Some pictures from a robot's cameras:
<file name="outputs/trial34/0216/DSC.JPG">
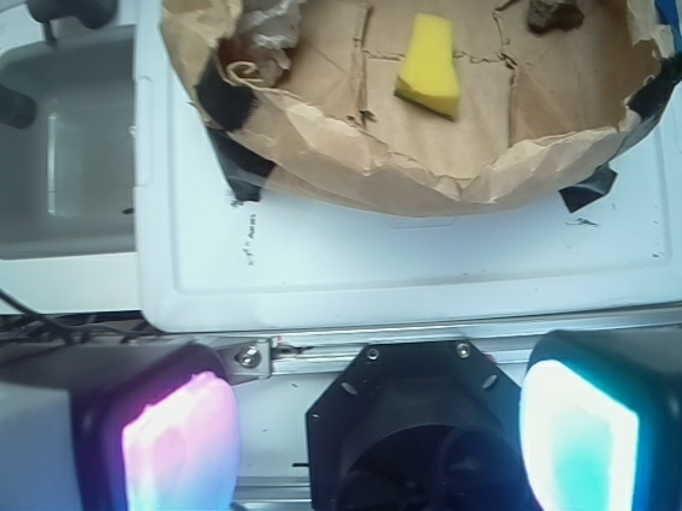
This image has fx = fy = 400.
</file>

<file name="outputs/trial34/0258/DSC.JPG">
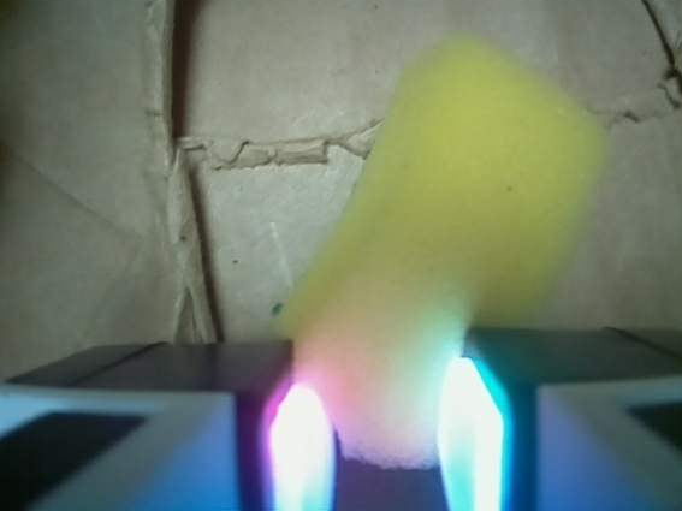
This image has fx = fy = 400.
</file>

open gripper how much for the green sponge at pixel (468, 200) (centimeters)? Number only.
4.1
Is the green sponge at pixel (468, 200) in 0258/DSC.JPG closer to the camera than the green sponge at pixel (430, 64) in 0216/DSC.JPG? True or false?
True.
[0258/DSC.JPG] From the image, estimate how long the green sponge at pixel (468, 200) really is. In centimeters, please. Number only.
8.1
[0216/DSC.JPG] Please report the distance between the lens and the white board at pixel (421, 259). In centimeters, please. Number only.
27.7
